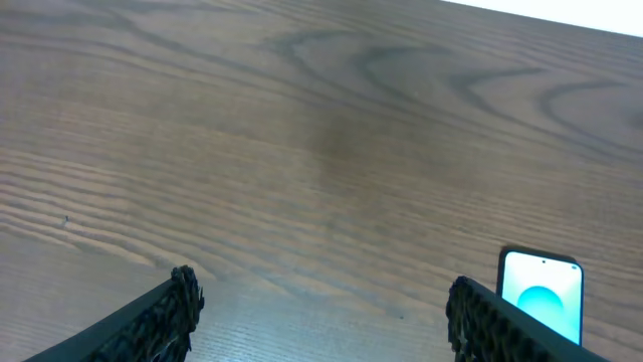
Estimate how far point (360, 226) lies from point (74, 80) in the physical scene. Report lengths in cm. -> 33.9 cm or so.
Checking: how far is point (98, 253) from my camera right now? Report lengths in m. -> 0.307 m from the camera.
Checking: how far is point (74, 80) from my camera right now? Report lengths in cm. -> It's about 34.6 cm away.
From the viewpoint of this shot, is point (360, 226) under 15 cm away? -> No.
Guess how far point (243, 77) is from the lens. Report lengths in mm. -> 350 mm or so.
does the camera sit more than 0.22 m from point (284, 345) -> Yes.
